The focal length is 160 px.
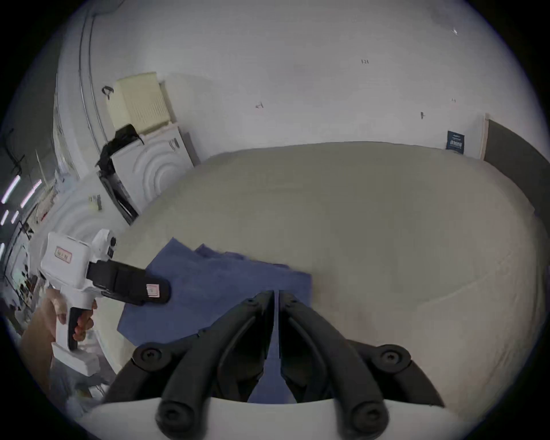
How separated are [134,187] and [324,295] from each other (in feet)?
3.223

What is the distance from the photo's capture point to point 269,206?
0.396 metres

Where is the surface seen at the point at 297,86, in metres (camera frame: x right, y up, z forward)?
(0.122, 0.728, 0.681)

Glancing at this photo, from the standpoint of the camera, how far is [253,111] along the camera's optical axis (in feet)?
2.762

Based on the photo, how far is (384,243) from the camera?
0.244 metres

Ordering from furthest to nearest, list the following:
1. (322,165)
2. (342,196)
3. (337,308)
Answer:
1. (322,165)
2. (342,196)
3. (337,308)

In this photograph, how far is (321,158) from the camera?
602mm

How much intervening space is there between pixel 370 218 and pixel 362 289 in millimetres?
159

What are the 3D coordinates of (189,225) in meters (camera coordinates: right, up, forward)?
(-0.237, -0.015, 0.412)

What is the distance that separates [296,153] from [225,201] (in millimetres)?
429

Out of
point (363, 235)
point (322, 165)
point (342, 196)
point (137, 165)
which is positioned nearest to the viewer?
point (363, 235)

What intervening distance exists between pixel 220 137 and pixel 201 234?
0.911 meters

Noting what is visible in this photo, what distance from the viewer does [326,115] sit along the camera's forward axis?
753 mm

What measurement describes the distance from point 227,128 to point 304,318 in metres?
1.155

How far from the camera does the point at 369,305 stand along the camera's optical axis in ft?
0.580

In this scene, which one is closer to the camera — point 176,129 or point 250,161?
point 250,161

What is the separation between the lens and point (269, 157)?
735 mm

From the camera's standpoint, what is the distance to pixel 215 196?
0.507 metres

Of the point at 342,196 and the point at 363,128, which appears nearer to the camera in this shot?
the point at 342,196

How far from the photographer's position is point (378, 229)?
0.271 m

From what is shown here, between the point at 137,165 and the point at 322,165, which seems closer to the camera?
the point at 322,165

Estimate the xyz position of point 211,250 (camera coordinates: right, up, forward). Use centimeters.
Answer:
(-13.3, -6.3, 31.9)

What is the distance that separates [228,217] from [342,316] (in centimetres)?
33.1
